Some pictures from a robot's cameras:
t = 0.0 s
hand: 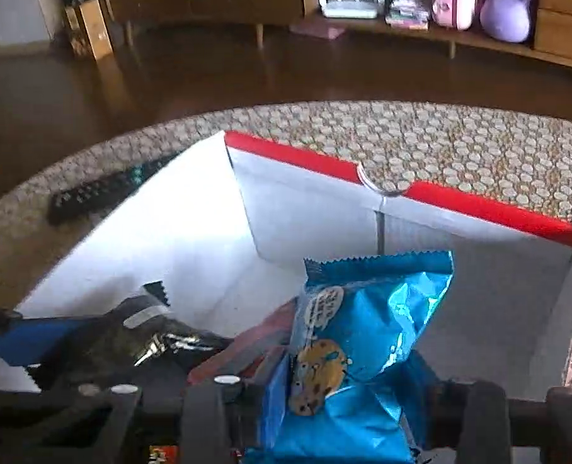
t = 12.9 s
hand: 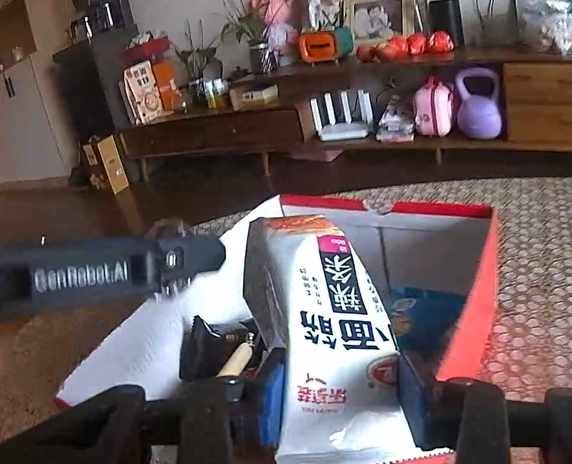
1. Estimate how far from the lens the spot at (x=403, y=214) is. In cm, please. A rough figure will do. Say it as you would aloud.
thirty-eight centimetres
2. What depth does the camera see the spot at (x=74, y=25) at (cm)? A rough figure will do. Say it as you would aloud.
two hundred forty-nine centimetres
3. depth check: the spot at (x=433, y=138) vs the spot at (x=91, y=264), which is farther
the spot at (x=433, y=138)
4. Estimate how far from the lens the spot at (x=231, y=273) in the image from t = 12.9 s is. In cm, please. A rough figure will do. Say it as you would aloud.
forty centimetres
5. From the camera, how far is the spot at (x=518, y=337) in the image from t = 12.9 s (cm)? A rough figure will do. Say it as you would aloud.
thirty-five centimetres
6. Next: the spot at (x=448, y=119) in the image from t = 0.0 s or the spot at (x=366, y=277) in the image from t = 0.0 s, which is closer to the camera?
the spot at (x=366, y=277) in the image from t = 0.0 s
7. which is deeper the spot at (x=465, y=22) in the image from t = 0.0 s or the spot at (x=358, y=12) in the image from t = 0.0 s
the spot at (x=358, y=12) in the image from t = 0.0 s
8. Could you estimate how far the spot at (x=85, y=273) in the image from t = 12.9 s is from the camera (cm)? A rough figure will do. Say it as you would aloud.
thirteen centimetres
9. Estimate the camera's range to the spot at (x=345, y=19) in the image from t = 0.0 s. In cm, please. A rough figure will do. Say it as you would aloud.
one hundred sixty-two centimetres
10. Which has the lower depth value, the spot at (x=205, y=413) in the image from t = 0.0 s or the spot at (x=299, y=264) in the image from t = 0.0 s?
the spot at (x=205, y=413) in the image from t = 0.0 s
